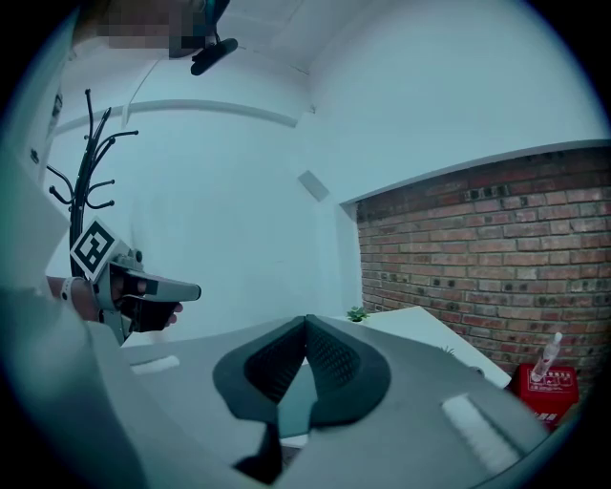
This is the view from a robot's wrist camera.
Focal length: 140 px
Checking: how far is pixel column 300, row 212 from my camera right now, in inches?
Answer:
38.8
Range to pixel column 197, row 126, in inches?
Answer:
25.2
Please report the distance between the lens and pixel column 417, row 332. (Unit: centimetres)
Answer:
45.5
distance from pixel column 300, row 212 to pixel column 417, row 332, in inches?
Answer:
36.9
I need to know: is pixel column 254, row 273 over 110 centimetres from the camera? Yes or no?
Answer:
No
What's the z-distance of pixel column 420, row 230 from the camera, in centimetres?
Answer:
66.4
